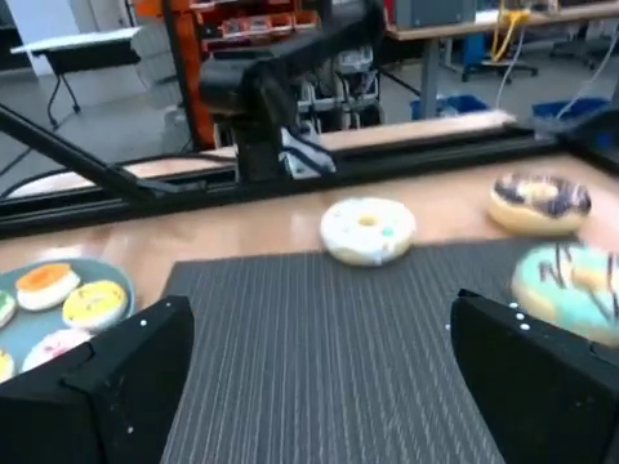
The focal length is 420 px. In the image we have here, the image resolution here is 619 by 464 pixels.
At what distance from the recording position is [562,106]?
2.498 m

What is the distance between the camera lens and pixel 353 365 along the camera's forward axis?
0.882 feet

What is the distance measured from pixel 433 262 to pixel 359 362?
12.4cm

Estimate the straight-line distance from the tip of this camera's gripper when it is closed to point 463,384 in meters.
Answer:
0.181

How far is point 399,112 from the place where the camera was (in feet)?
10.024

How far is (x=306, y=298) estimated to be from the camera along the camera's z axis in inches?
12.85

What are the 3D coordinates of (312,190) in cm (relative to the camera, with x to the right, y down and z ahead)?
(0.3, -4.7, 47.5)

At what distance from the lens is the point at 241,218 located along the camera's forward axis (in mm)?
440

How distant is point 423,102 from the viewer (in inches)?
97.98

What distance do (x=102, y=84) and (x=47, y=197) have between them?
3.765 meters

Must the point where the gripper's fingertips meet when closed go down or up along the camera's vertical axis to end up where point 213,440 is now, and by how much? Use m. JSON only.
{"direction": "down", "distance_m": 0.098}

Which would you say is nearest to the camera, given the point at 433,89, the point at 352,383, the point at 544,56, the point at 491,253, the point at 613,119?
the point at 352,383

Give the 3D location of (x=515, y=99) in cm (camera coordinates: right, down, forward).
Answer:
(148.6, -95.9, 312.8)

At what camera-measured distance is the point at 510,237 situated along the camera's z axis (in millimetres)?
372

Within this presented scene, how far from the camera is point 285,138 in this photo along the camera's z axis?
0.474m

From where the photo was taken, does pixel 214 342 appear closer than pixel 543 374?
No

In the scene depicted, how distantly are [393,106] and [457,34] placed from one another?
1.284 m

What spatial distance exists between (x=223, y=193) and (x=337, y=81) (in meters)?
1.689

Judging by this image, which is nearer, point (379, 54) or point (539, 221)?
point (539, 221)

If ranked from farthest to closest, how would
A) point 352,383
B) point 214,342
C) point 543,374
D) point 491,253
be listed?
point 491,253 > point 214,342 > point 352,383 > point 543,374

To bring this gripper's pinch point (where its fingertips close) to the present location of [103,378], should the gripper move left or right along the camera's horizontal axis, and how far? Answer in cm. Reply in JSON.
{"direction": "left", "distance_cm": 3.4}

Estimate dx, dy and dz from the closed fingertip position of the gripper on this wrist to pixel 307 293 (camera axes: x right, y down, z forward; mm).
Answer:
(-5, 29, 221)

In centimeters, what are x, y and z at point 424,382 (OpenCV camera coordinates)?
(6.9, 9.0, 25.4)

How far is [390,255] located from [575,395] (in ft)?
0.908

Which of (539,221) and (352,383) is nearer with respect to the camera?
(352,383)

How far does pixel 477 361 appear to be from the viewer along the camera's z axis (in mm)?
95

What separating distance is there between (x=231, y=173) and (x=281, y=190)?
0.072 metres
